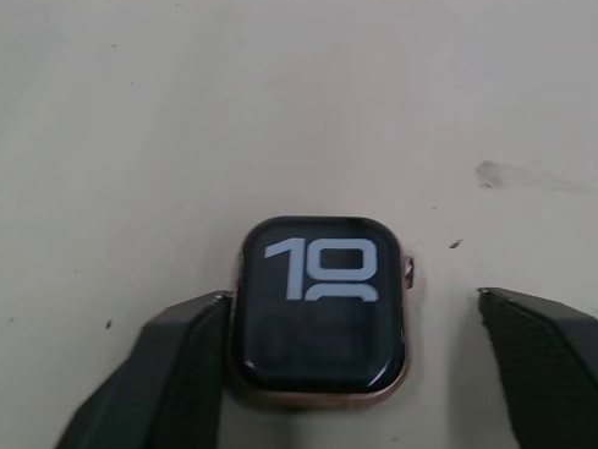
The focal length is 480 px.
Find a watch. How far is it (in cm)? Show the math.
Pixel: (319, 338)
Opposite edges: (315, 405), (325, 217)
Size in pixels = √((325 − 315)² + (405 − 217)²) = 188 px
Actual size ≈ 3.9 cm
Distance = focal length × actual size / size in pixels = 480 × 3.9 / 188 = 10.0 cm
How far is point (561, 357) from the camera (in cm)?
7.1
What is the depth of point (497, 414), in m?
0.10
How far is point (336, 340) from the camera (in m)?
0.09
